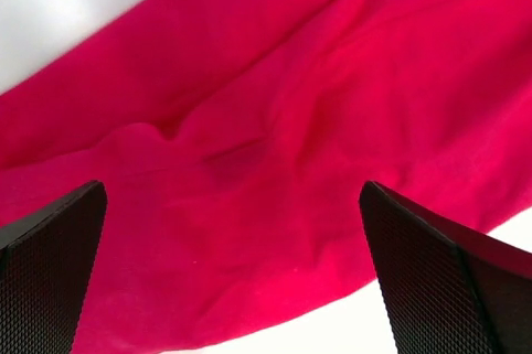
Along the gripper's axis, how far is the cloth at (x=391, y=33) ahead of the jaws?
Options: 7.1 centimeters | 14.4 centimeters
7.1 centimeters
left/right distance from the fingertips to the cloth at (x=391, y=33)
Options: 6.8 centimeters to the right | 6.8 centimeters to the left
6.8 centimeters to the right
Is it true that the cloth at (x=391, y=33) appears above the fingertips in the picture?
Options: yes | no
yes
